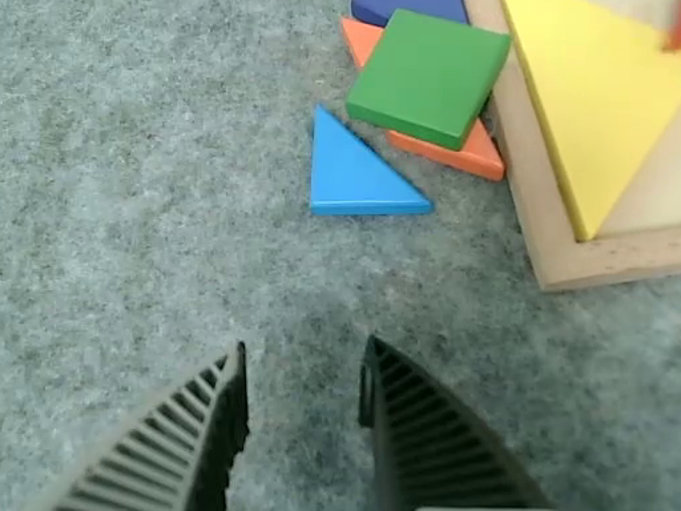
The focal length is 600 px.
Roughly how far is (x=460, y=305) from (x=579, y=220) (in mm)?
34

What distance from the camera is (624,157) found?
0.153 m

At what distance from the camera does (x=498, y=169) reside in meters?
0.160

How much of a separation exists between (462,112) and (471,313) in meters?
0.052

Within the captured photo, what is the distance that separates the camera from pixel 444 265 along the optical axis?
15.7cm

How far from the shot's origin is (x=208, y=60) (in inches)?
7.03

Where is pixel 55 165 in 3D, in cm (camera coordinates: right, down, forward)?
(-8.4, -2.7, 17.4)

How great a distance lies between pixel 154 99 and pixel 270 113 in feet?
0.118

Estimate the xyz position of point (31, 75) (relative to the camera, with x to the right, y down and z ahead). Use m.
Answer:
(-0.097, -0.057, 0.184)

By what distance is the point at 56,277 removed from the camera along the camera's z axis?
0.161m

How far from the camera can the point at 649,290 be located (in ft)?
0.497

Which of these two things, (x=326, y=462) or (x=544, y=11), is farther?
(x=544, y=11)

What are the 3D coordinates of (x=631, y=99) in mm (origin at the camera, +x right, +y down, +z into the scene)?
(73, -39, 158)

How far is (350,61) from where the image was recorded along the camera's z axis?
181 mm

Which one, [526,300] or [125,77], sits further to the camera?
[125,77]

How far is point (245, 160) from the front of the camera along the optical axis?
0.565 feet

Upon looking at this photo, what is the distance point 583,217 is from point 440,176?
37mm

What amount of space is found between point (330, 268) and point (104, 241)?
6.3 centimetres

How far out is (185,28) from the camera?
7.14 inches

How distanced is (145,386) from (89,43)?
10.8 centimetres
